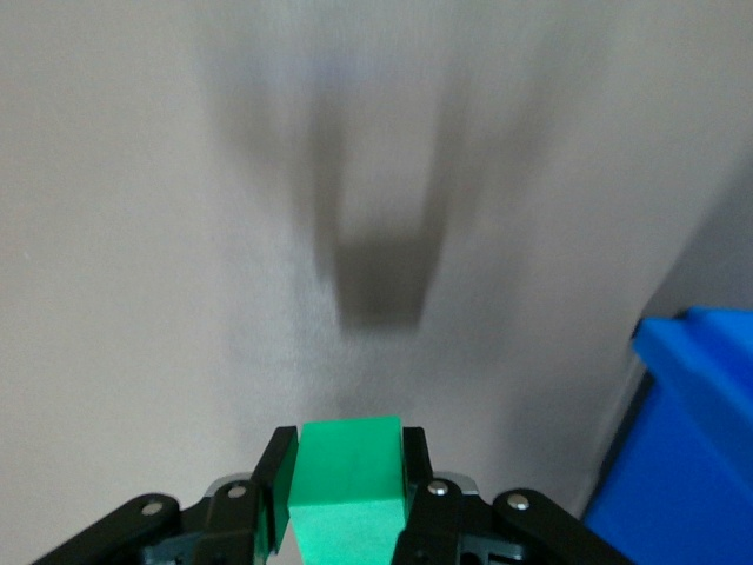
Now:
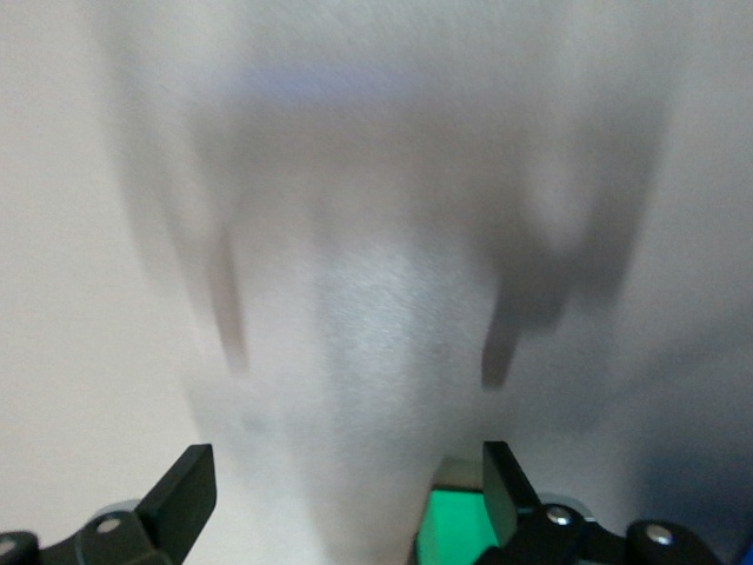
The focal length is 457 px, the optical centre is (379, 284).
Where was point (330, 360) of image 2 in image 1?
[295, 405]
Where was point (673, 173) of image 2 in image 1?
[525, 309]
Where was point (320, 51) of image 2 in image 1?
[311, 220]
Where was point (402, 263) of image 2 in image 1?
[352, 347]
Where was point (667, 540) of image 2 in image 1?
on the gripper
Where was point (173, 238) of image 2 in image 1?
[193, 318]
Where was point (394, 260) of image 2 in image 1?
[347, 345]
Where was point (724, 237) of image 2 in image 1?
[555, 347]
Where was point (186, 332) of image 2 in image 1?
[191, 380]
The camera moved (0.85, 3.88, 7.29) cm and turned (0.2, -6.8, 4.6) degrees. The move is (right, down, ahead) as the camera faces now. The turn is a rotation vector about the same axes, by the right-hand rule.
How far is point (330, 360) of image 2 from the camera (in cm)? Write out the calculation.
In image 1: (295, 405)
Lens distortion: small
Without the rotation = (295, 405) rotated by (-0.2, 6.8, -4.6) degrees = (360, 409)
Shift in y = 409 − 360 = 49 px
Pixels from centre = 409 − 284 = 125 px
Depth = (focal length × move down − pixels from centre × move ahead) / shift = (457 × 3.88 − 125 × 7.29) / 49 = (1773.16 − 911.25) / 49 = 861.91 / 49 = 17.6 cm
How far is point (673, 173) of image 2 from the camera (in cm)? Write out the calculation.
In image 1: (525, 309)
Lens distortion: small
Without the rotation = (525, 309) rotated by (-0.2, 6.8, -4.6) degrees = (589, 297)
Shift in y = 297 − 173 = 124 px
Pixels from centre = 297 − 284 = 13 px
Depth = (focal length × move down − pixels from centre × move ahead) / shift = (457 × 3.88 − 13 × 7.29) / 124 = (1773.16 − 94.77) / 124 = 1678.39 / 124 = 13.5 cm
